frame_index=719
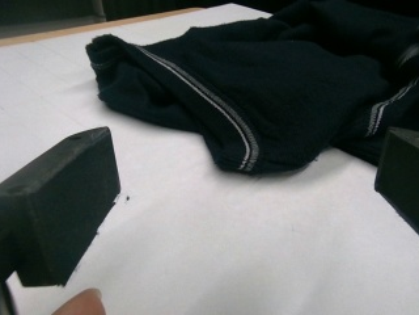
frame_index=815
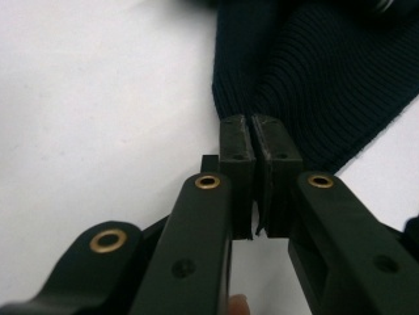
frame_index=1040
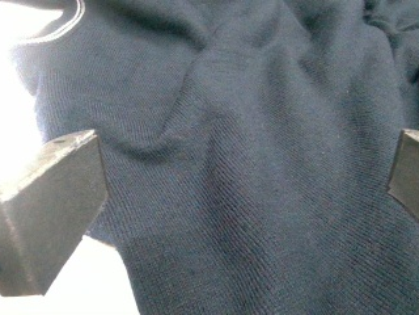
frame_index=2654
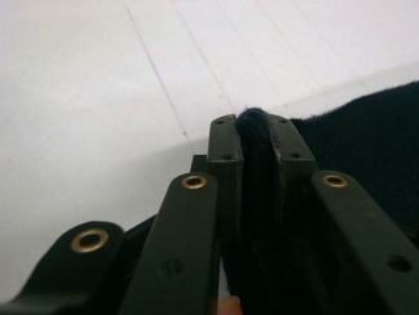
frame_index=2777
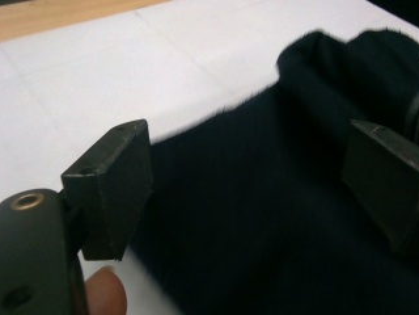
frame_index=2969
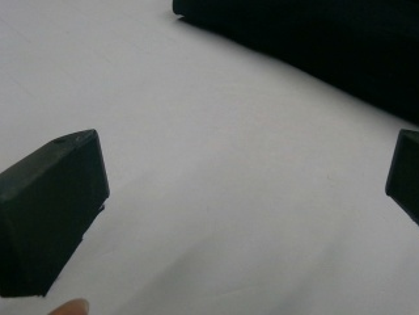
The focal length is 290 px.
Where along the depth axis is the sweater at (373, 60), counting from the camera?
192mm

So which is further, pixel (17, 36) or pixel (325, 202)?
Pixel (17, 36)

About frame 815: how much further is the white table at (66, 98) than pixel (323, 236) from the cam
83mm

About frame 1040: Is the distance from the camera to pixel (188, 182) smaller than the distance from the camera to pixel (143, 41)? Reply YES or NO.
YES

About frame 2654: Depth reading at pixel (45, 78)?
151mm

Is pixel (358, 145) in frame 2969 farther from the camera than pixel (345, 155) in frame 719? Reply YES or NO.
NO

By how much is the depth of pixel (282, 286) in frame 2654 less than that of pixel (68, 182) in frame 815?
30mm

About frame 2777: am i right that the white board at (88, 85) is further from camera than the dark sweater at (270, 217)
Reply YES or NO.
YES

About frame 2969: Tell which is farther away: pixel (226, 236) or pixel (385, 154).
Pixel (385, 154)

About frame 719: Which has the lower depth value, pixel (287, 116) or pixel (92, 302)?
Pixel (92, 302)

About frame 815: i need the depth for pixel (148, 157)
125mm

